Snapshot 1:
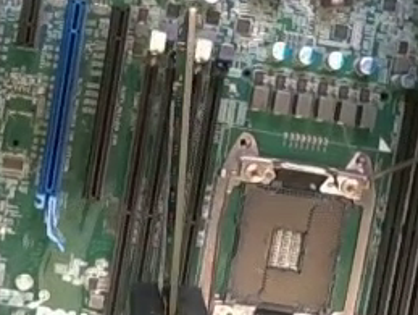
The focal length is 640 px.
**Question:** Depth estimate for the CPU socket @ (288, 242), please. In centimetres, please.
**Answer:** Looks like 31.3 cm.

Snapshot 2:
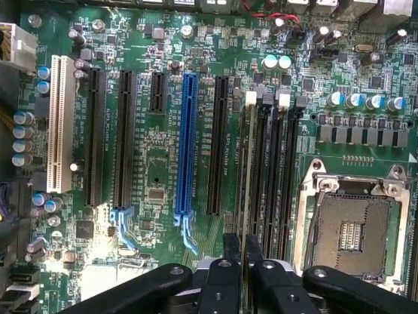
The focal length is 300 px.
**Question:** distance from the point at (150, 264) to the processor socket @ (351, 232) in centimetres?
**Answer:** The distance is about 13.8 cm.

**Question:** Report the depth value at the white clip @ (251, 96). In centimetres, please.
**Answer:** It's roughly 17.8 cm from the lens.

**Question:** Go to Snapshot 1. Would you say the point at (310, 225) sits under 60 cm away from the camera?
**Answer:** Yes

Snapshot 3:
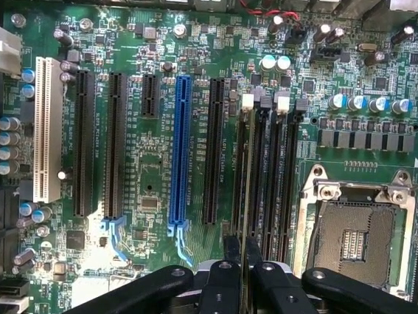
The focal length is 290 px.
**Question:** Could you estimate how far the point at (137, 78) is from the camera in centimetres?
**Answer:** It's roughly 18.2 cm from the lens.

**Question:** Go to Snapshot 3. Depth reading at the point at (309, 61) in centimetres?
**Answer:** The point at (309, 61) sits about 18.1 cm away.

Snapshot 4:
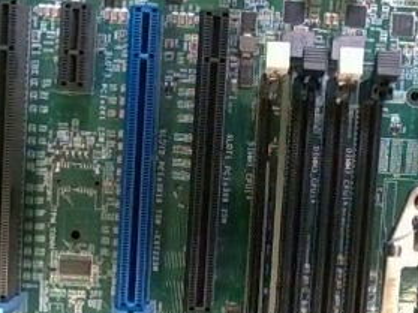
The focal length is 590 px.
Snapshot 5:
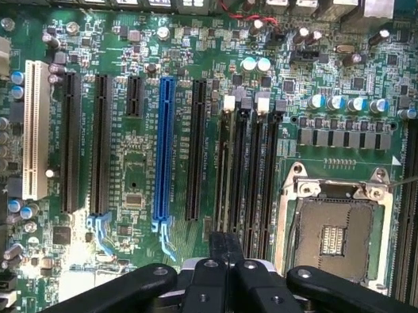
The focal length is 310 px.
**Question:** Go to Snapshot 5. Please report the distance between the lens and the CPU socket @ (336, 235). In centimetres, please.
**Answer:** Looks like 21.1 cm.

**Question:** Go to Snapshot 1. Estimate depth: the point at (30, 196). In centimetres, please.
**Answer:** Maybe 29.0 cm.

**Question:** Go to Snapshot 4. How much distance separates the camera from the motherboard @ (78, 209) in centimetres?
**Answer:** Somewhere near 18.1 cm.

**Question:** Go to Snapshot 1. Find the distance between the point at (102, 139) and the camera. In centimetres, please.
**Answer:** 29.0 cm.

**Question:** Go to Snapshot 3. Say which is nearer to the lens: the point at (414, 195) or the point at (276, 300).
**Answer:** The point at (276, 300) is nearer.

